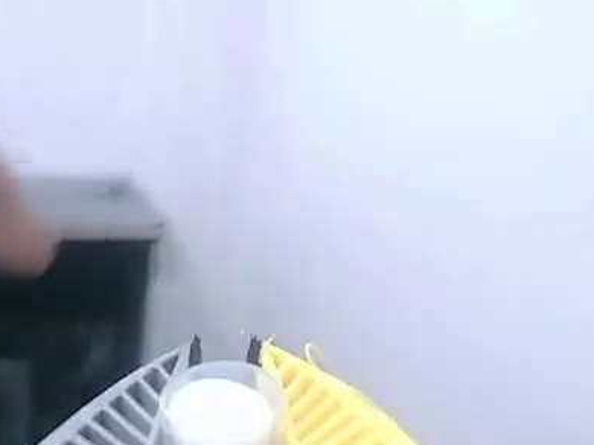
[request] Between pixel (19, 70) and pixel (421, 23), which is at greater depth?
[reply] Pixel (19, 70).
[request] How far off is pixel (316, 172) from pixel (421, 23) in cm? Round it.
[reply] 36 cm.
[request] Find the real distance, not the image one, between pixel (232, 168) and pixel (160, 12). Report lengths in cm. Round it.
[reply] 36 cm.
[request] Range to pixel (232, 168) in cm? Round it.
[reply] 156 cm.
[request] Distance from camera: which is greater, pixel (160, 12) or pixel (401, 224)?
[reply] Pixel (160, 12).
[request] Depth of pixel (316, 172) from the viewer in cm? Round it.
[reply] 127 cm.
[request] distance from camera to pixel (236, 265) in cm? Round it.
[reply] 158 cm.
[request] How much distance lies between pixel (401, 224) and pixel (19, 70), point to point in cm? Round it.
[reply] 88 cm.
